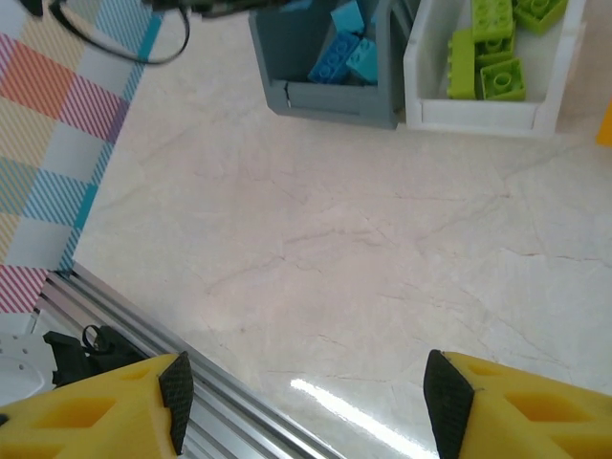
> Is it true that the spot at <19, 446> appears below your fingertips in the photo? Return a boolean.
True.
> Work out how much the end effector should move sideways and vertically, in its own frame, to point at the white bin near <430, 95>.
Right 12.0 cm, up 3.1 cm.
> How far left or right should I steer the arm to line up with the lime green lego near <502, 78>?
Right 17.4 cm.
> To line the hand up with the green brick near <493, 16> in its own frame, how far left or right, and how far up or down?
Right 16.5 cm, up 9.7 cm.
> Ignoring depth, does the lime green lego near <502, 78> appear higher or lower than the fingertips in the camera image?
Higher.
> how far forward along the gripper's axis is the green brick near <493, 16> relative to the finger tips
30.7 cm.
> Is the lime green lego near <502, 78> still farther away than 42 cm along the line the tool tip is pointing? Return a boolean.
False
